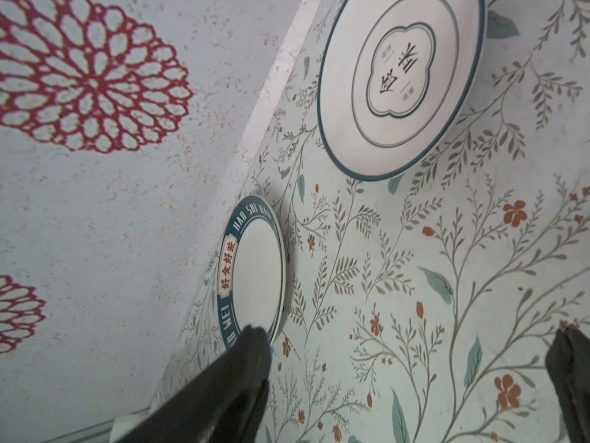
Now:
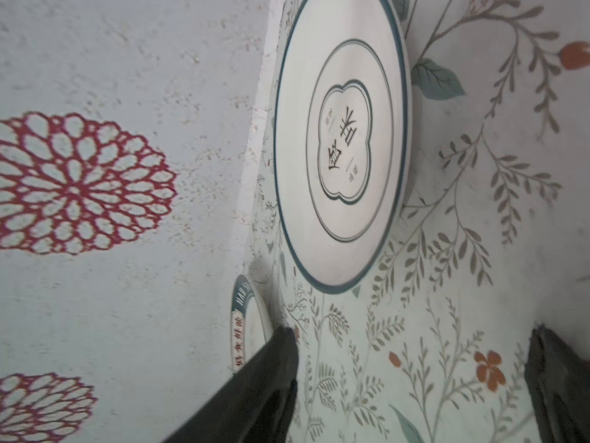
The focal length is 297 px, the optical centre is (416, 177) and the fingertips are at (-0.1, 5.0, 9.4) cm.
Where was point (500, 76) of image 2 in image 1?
[548, 23]
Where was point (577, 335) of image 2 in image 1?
[582, 174]
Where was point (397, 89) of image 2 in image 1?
[474, 24]
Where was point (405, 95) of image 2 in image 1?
[482, 27]
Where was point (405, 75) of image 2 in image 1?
[484, 13]
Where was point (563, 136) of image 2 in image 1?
[587, 58]
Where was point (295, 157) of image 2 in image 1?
[341, 85]
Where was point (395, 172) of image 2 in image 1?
[459, 86]
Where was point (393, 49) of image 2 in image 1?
out of view
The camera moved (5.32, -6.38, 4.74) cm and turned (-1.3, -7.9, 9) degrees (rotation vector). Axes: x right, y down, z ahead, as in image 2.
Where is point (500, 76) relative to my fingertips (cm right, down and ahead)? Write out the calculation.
Same point in image 1: (548, 23)
Lens distortion: small, but non-square pixels can throw off triangulation
Estimated depth ~ 10.9 cm
Right of the camera ~ 3.1 cm
Down from the camera ~ -3.5 cm
From the fingertips = (right, down, depth) - fingertips = (3.1, -3.5, 10.9) - (-0.1, 5.0, 9.4) = (3.2, -8.5, 1.5) cm
Would closing now pinch that exact spot? no
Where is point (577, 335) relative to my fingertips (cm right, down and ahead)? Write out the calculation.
Same point in image 1: (582, 174)
Lens distortion: small
Corrected for the turn = (582, 174) rotated by (1.3, 7.9, -9) degrees = (637, 135)
Disparity in y = 135 - 335 = -200 px
Pixels from centre = 135 - 177 = -42 px
Depth = (focal length * move down - pixels from centre * move ahead) / disparity = (297 * (-6.38) - (-42) * 4.74) / (-200) = (-1894.86 - (-199.08)) / (-200) = -1695.78 / (-200) = 8.5 cm
Right of the camera ~ 4.6 cm
Down from the camera ~ 4.2 cm
From the fingertips = (right, down, depth) - fingertips = (4.6, 4.2, 8.5) - (-0.1, 5.0, 9.4) = (4.7, -0.8, -0.9) cm
Would closing now pinch that exact spot? maybe
